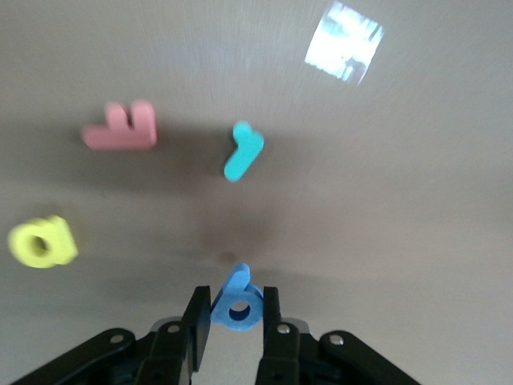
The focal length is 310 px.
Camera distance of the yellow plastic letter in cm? 16.1 cm.
